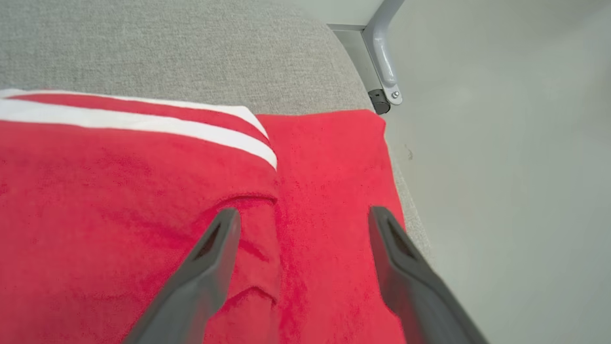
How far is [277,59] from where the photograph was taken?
0.264m

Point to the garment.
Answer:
(35, 217)

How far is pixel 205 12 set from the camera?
0.261m

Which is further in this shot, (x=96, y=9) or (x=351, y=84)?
(x=351, y=84)

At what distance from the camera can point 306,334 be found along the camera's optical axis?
17.9 cm

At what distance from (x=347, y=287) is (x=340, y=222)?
0.138 feet

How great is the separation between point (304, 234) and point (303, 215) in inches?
0.51

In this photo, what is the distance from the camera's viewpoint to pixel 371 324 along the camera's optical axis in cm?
20.0

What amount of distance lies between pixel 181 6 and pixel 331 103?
141 mm

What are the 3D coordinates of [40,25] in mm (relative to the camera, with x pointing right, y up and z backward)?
(-170, 95, -199)

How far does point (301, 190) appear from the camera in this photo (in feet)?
0.701

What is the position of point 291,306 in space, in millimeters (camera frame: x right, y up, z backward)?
(-8, -77, -181)

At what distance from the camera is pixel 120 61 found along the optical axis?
20.9 centimetres

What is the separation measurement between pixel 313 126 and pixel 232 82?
6.7 cm

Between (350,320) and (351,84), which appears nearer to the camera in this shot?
(350,320)

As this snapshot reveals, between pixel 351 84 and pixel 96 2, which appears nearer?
pixel 96 2

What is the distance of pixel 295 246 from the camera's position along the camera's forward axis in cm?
19.6

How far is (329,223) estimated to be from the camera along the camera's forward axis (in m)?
0.212
